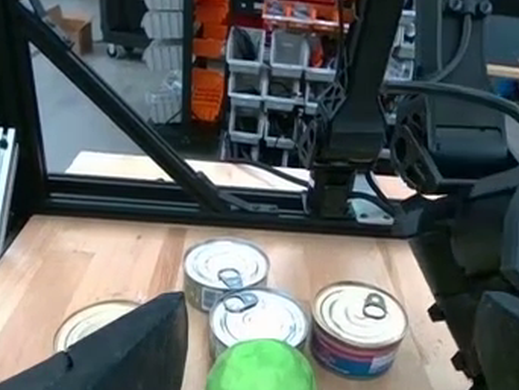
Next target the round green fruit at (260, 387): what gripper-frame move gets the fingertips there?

0.024 m to the left, 0.154 m down, 0.162 m forward

